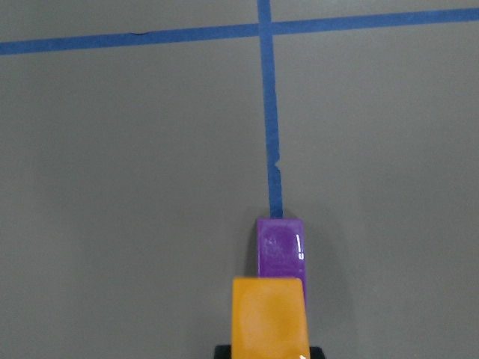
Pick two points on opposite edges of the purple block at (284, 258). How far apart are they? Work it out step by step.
Actual size ≈ 3.1 cm
Opposite edges: (257, 258), (304, 258)
Size in pixels = 304 - 257 = 47 px
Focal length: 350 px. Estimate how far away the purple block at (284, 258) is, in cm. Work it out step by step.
Depth = focal length × actual size / size in pixels = 350 × 3.1 / 47 = 23.1 cm
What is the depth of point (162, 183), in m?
0.261
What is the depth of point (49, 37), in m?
0.268
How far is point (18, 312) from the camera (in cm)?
26.0
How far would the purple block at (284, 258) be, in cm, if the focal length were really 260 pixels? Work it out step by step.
Depth = focal length × actual size / size in pixels = 260 × 3.1 / 47 = 17.1 cm
